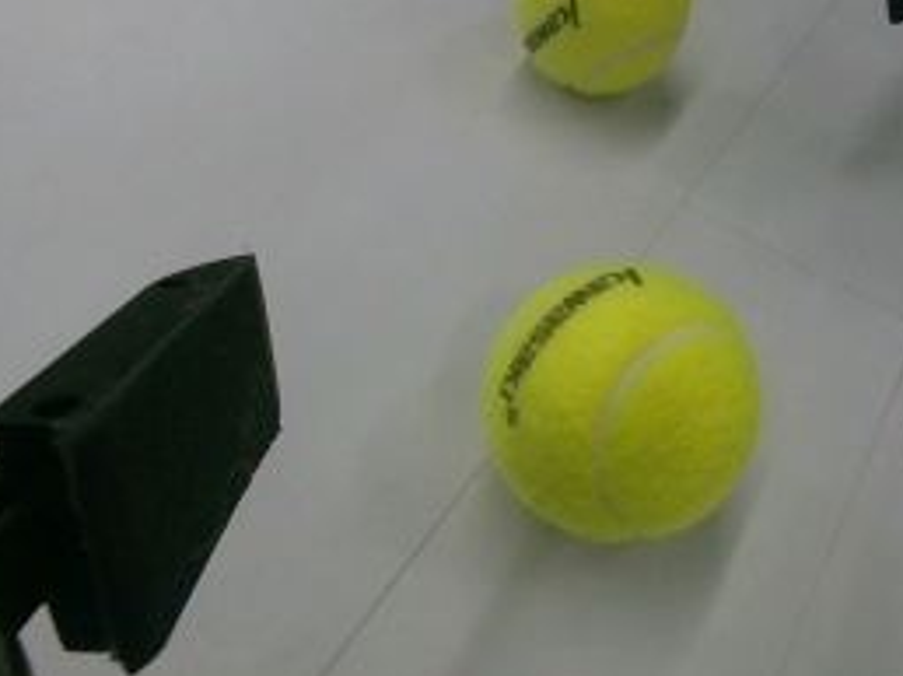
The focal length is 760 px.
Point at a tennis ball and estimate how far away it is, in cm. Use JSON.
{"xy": [617, 380], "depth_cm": 15.7}
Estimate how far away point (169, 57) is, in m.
0.292
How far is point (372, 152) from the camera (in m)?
0.274
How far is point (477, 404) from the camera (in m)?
0.219
